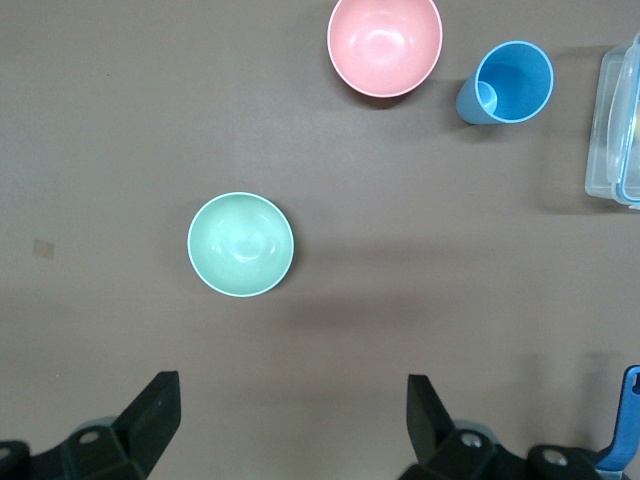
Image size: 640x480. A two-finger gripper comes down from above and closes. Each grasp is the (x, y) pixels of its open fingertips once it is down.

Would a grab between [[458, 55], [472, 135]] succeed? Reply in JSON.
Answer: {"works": false, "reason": "slips"}

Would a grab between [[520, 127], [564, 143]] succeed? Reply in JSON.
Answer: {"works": false, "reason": "finger_hits_object"}

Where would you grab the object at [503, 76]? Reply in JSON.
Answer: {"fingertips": [[464, 69], [493, 132]]}

